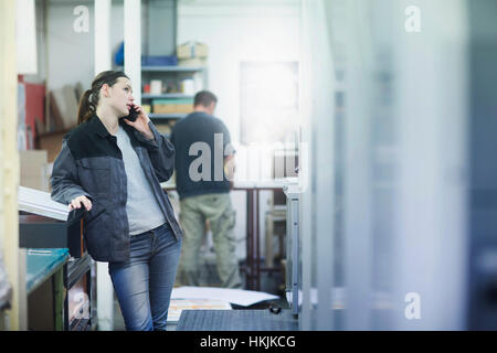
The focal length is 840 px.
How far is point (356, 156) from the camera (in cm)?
343.4
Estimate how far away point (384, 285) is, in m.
3.467
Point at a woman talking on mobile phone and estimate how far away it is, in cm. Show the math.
Pixel: (122, 196)
Edge pixels: (97, 75), (152, 329)
Size in pixels = sqrt((152 - 97)^2 + (329 - 75)^2) = 260 px
Actual size ≈ 128.1 cm
Distance from the camera = focal length * actual size / size in pixels = 840 * 128.1 / 260 = 413.9 cm
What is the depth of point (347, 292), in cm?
347.4
